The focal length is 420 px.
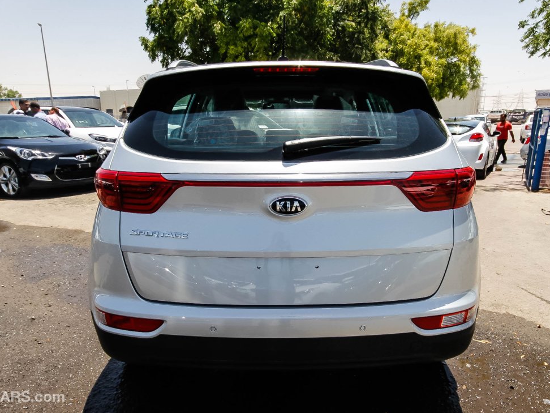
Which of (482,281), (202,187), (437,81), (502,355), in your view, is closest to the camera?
(202,187)

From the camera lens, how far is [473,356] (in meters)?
2.73

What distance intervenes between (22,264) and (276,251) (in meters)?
3.95

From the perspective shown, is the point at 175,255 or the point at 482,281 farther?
the point at 482,281

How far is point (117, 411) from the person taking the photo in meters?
2.24

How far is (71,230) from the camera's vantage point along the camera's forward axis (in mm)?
5732

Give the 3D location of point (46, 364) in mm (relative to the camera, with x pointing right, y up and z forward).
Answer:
(-1459, -1009, 2689)

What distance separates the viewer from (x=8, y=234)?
18.5 feet

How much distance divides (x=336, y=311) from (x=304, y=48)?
1507cm

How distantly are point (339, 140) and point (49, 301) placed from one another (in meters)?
3.06

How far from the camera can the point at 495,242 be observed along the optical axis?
5086 millimetres

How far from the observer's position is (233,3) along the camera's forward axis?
14.9 m

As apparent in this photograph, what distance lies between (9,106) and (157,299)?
82526 millimetres

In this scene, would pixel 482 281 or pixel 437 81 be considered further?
pixel 437 81

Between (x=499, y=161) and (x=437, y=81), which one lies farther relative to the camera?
(x=437, y=81)

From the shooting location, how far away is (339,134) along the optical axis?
6.08 feet

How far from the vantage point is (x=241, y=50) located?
15012 mm

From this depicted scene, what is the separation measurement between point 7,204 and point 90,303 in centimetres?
671

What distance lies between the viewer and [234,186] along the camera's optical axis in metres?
1.66

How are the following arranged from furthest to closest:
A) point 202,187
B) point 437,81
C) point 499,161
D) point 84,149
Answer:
point 437,81
point 499,161
point 84,149
point 202,187

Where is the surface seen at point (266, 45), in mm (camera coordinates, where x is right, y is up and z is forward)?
(-288, 5781, 14933)

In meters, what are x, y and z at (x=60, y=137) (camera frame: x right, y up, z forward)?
(-4.50, 1.45, 8.82)

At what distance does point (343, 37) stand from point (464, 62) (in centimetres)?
1646
